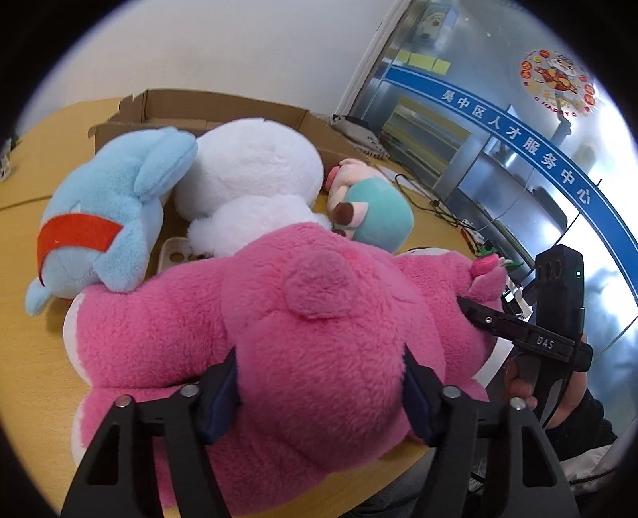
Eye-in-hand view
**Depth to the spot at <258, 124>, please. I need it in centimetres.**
19.1

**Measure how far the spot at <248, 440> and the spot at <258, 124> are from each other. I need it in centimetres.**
23.5

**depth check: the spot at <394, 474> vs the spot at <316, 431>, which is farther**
spot at <394, 474>

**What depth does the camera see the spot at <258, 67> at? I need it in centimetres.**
67.7

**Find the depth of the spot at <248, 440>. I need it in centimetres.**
8.1

